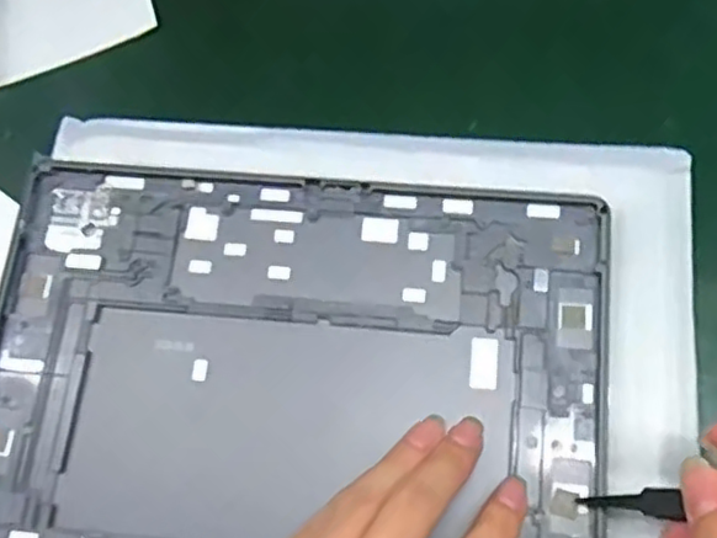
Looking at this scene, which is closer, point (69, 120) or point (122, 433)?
point (122, 433)

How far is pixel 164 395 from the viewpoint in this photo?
314mm

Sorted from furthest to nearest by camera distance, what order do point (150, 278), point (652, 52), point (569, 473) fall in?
point (652, 52) > point (150, 278) > point (569, 473)

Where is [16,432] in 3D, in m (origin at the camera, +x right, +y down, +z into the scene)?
(-0.140, 0.067, 0.314)

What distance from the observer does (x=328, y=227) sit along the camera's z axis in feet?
1.086

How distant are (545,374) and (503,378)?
0.017 meters

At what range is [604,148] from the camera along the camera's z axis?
12.75 inches

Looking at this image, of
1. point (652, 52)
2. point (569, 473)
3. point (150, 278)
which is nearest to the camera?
point (569, 473)

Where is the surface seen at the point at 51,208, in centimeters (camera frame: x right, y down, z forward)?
(-13.7, -2.7, 34.6)

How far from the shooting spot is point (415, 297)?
12.44 inches

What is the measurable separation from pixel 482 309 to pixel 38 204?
202 mm

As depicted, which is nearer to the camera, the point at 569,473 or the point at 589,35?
the point at 569,473

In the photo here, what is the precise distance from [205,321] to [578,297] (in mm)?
157

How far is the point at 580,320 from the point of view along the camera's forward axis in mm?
305

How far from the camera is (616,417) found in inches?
11.33

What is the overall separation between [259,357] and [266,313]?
0.75 inches

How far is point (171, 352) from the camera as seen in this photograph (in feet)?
1.046

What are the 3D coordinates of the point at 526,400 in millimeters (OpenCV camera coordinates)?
(68, 53, 296)

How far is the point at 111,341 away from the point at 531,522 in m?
0.188

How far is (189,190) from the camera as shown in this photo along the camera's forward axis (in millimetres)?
341

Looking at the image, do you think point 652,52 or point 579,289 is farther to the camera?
point 652,52

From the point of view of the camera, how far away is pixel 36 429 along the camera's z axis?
0.314 metres

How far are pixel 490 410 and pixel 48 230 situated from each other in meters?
0.208
